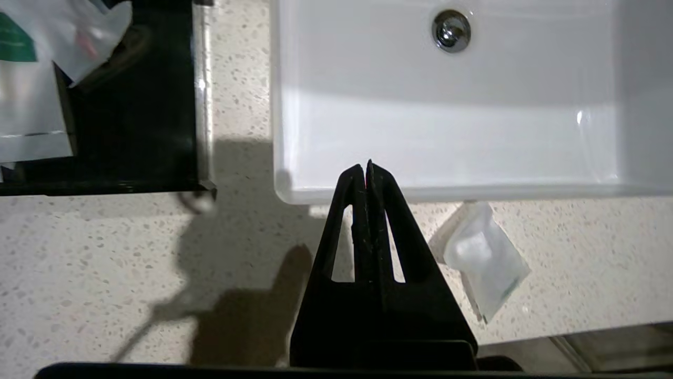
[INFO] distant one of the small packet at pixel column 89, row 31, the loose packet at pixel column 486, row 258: The loose packet.
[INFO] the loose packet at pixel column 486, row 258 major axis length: 0.083m.
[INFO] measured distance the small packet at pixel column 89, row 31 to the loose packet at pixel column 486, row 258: 0.351m.
